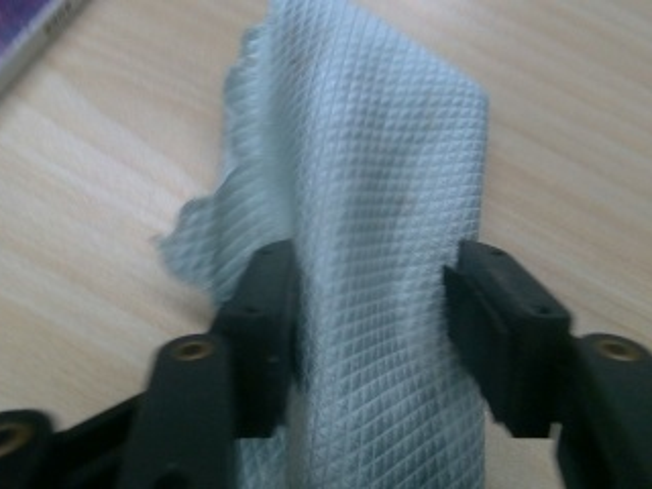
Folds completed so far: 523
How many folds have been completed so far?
So far, 523 folds have been completed.

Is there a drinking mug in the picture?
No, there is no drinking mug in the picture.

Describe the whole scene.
Two black gripper fingers with brass-coloured fittings are on either side of a folded, pale blue-grey cloth with a diamond-patterned texture. Beneath them is a light wood-grain surface, and the corner of a purple and white object shows at the top left.

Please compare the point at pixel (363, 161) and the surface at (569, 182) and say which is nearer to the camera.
The point at pixel (363, 161).

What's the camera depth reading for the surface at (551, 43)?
16.0 cm.

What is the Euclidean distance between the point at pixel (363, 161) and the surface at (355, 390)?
4.6 cm.

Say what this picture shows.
A pale blue-grey textured cloth lies between the two black jaws of a gripper, above a light wood-grain surface.

